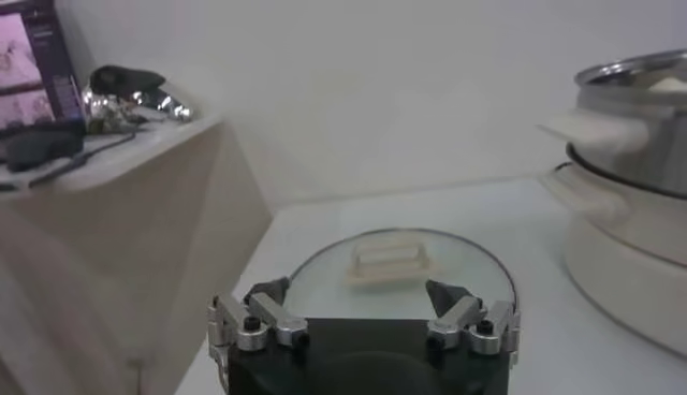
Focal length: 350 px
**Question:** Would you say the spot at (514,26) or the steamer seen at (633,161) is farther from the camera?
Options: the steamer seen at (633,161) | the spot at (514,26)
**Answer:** the spot at (514,26)

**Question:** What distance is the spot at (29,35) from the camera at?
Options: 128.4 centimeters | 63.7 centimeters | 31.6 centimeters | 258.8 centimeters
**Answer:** 63.7 centimeters

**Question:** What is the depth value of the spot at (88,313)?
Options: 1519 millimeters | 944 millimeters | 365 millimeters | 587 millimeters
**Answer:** 944 millimeters

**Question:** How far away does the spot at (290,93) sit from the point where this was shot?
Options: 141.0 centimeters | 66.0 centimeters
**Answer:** 66.0 centimeters

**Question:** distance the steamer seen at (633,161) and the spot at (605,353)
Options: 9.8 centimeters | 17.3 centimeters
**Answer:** 17.3 centimeters

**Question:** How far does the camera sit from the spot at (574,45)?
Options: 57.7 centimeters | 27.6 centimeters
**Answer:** 57.7 centimeters

